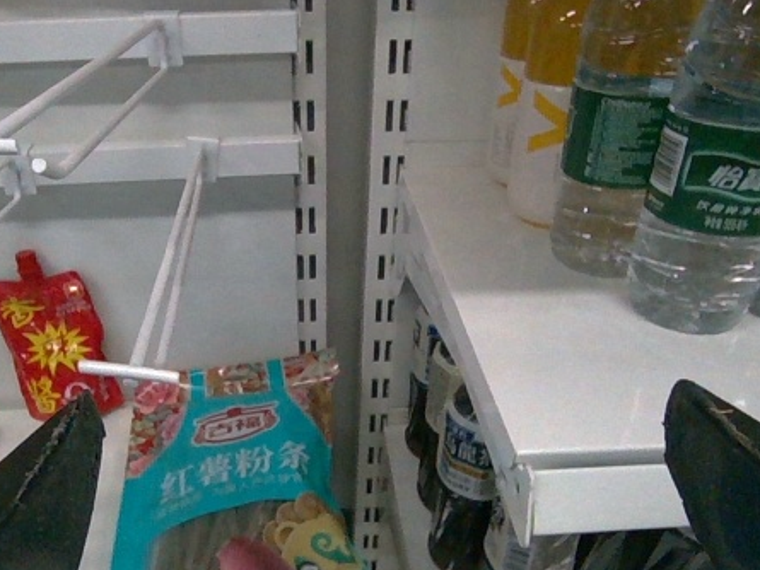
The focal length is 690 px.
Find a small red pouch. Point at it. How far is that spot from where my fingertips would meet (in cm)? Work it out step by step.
Where the fingertips would meet: at (378, 428), depth ≈ 10.0 cm
Small red pouch: at (46, 314), depth ≈ 62.7 cm
Ahead = object depth − fingertip depth = 62.7 − 10.0 = 52.7 cm
Right of the fingertips ≈ -25.6 cm
Down from the fingertips ≈ 1.6 cm
Straight-line distance = √(ahead² + right² + down²) = √(52.7² + (-25.6)² + 1.6²) = 58.6 cm
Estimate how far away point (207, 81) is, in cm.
54.4
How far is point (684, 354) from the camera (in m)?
0.36
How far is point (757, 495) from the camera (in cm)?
8.2
